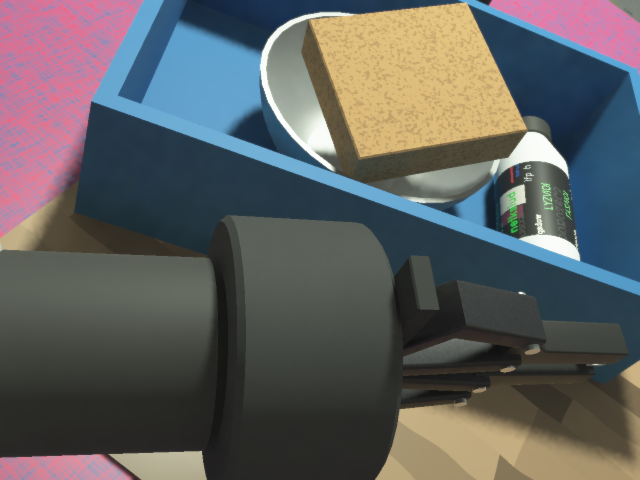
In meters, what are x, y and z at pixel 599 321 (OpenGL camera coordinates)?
(0.141, -0.041, -0.364)

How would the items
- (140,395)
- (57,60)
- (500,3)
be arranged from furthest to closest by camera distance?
(500,3)
(57,60)
(140,395)

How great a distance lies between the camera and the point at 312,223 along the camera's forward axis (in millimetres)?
208

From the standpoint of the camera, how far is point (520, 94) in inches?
19.55

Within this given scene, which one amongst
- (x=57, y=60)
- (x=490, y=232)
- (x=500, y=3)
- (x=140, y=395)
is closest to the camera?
(x=140, y=395)

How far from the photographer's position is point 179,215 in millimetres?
342

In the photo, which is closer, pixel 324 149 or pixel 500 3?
pixel 324 149

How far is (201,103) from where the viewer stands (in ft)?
1.379

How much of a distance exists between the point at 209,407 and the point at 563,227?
27.3 centimetres

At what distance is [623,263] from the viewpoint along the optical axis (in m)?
0.412

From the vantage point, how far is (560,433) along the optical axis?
375 mm

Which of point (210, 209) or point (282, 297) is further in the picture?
point (210, 209)

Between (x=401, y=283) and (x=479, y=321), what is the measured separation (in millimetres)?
25

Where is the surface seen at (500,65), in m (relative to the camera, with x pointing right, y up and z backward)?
(0.120, 0.116, -0.481)

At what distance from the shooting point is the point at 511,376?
240 millimetres

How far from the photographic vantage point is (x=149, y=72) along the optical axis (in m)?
0.392

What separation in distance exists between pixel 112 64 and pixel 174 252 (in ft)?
0.313

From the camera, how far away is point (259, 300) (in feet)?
0.584

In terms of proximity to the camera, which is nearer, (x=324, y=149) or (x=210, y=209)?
(x=210, y=209)

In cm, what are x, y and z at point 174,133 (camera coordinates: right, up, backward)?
(-6.1, 4.5, -30.2)

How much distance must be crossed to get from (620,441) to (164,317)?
0.298 metres

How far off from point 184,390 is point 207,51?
311mm

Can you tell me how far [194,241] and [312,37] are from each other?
0.119 metres
